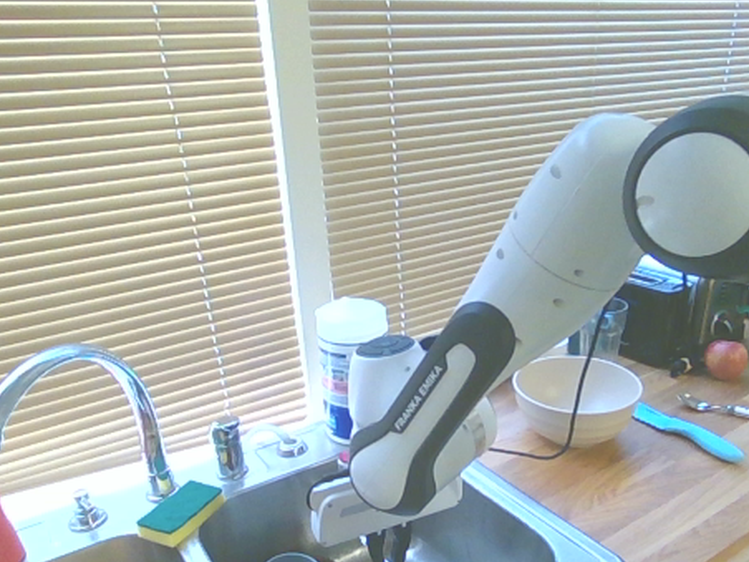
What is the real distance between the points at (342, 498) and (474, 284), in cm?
34.6
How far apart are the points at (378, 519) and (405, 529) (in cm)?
5.4
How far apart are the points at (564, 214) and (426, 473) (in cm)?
26.6
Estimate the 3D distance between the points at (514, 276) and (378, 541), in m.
0.451
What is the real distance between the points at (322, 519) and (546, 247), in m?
0.442
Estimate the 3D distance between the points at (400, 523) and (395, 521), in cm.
1.0
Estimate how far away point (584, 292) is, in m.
0.512
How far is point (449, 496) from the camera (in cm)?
84.7
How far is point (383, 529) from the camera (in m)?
0.834
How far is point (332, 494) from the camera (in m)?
0.774
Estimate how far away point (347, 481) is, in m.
0.788
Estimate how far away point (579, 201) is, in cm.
47.1
